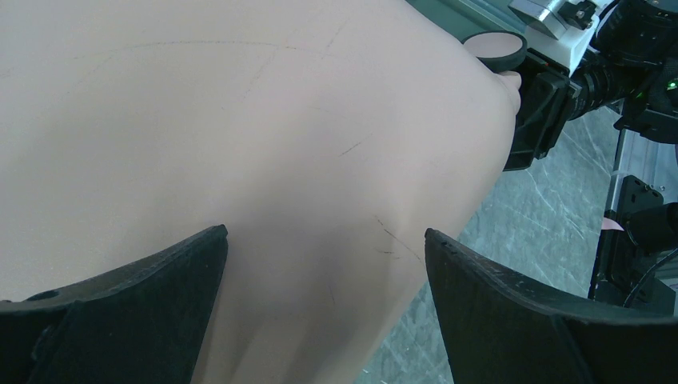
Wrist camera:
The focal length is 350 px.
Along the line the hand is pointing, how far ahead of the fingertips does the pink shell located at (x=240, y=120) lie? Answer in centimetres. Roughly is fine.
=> 6 cm
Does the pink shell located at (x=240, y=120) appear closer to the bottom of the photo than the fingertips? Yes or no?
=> no
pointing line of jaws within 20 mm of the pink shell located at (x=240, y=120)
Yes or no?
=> no
